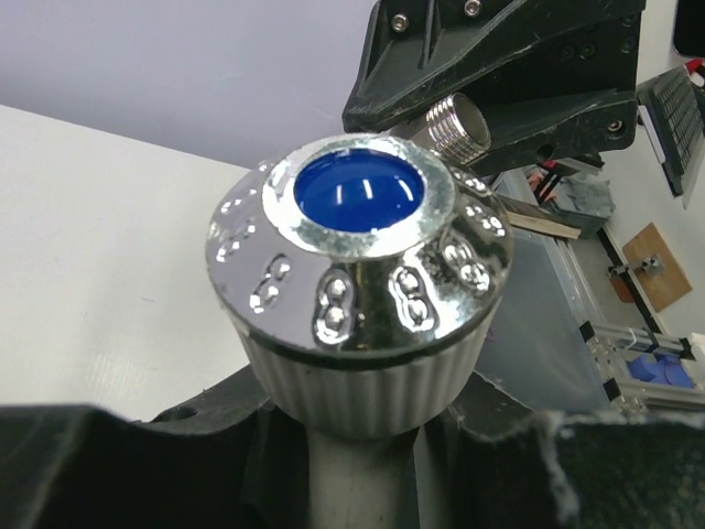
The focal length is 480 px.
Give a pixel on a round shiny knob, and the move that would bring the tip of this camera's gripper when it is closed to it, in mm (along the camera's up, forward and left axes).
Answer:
(360,277), offset (17, -95, 5)

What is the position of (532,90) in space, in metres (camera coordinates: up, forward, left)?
(0.072, 0.194, -0.075)

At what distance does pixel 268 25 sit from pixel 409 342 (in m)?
0.761

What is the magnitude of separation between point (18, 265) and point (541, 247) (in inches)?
35.13

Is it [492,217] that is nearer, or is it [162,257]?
[492,217]

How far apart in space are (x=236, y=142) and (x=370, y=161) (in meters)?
0.832

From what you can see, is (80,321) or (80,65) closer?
(80,321)

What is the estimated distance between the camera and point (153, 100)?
0.784 m

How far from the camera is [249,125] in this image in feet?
2.704

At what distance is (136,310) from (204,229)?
16.3 centimetres

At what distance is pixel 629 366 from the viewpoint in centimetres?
83.2

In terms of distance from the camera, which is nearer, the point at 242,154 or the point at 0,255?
the point at 0,255

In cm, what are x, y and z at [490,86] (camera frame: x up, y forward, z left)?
(7.3, 19.4, -5.7)

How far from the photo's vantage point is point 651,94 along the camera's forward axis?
566 mm

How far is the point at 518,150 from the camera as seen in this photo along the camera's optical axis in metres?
0.187

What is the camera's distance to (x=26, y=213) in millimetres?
621

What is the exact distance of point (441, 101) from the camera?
0.519 feet

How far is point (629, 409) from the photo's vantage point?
74.9 centimetres
